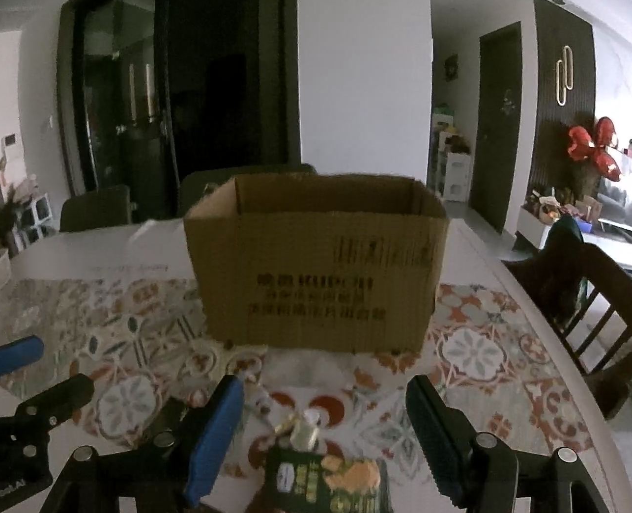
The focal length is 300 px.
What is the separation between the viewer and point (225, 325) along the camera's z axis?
0.302 metres

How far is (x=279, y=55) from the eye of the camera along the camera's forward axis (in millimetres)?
1233

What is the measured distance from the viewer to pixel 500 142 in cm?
243.0

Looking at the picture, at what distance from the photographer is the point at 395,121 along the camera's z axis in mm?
1255

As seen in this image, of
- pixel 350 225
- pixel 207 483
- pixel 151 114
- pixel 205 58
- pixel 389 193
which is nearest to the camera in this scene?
pixel 207 483

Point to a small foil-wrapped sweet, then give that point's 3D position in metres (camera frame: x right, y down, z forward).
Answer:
(302, 427), at (-0.011, 0.134, 0.211)

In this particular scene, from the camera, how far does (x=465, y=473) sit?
56 mm

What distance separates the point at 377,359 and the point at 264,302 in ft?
0.417

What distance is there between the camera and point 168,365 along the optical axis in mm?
287

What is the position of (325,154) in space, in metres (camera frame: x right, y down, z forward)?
(0.039, -0.473, 1.352)

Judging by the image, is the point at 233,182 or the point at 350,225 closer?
the point at 350,225

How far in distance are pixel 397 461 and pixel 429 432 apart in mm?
151

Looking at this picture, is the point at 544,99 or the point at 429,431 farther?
the point at 544,99

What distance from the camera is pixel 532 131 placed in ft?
5.924

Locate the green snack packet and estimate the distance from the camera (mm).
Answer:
[332,487], 157 mm

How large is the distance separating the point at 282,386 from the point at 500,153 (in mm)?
3062

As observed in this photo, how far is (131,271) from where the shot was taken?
0.490 metres

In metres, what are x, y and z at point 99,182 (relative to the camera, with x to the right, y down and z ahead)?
(-1.423, -0.540, 1.594)

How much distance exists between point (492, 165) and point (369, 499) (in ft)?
10.597
